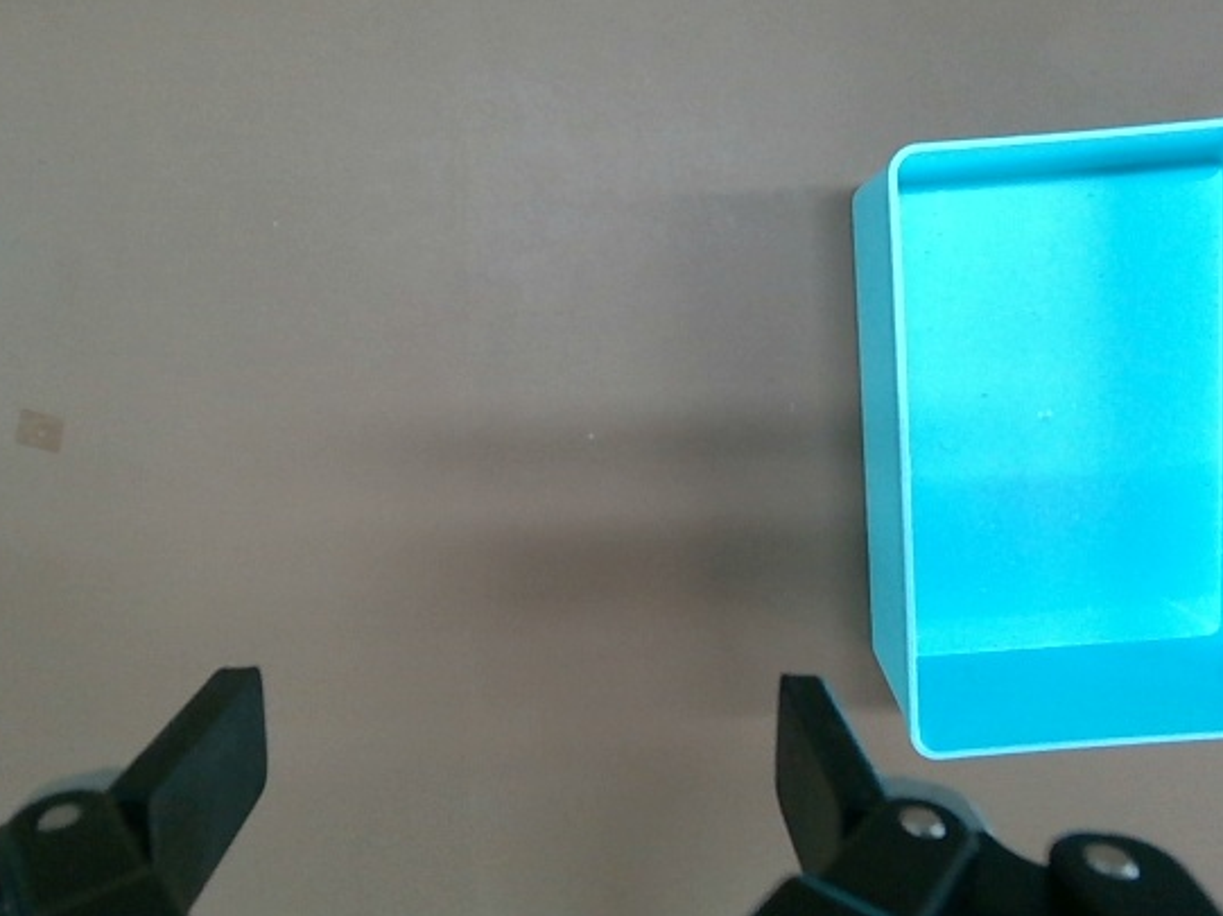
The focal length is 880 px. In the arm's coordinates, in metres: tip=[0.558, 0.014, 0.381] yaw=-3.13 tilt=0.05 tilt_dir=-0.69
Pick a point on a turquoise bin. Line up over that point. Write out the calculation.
Turquoise bin: pixel (885, 512)
Going straight down, the gripper lands at: (586, 422)
Offset right in the image ≈ 0.169 m
Offset up in the image ≈ -0.046 m
Image right, in the arm's axes = (cos(yaw), sin(yaw)) = (cos(-3.13), sin(-3.13)) = (-1.000, -0.012)
Image up, in the arm's axes = (-sin(yaw), cos(yaw)) = (0.012, -1.000)
Move = offset right · image right + offset up · image up = 0.169 · (-1.000, -0.012) + (-0.046) · (0.012, -1.000) = (-0.170, 0.044) m
Goal = tip + move = (0.558, 0.014) + (-0.170, 0.044) = (0.388, 0.058) m
Length of the move = √((-0.170)² + 0.044²) = 0.176 m
Lined up before moving (within 0.02 m)? 0.176 ≥ 0.02, so no
